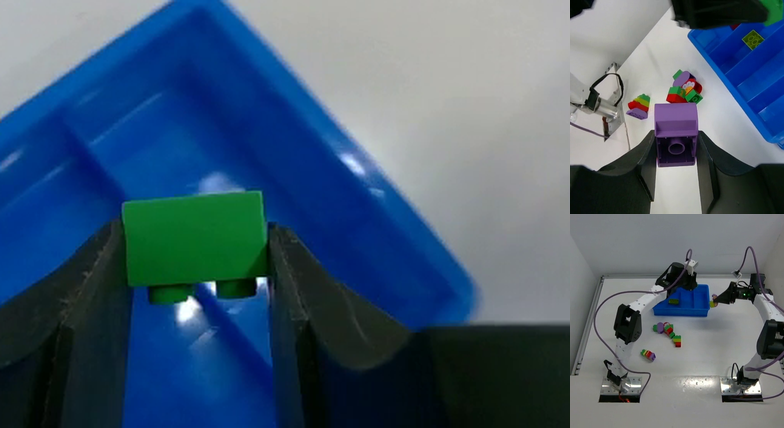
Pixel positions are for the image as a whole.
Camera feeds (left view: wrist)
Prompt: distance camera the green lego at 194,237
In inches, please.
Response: 5.2 in or so.

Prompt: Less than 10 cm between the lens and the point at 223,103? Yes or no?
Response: No.

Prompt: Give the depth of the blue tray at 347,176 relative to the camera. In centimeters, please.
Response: I'd say 28.5 cm.

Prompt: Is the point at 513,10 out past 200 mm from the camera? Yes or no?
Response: Yes.

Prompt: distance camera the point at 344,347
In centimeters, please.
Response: It's 7.5 cm away.

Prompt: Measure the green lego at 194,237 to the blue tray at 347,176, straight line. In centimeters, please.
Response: It's about 16.1 cm.

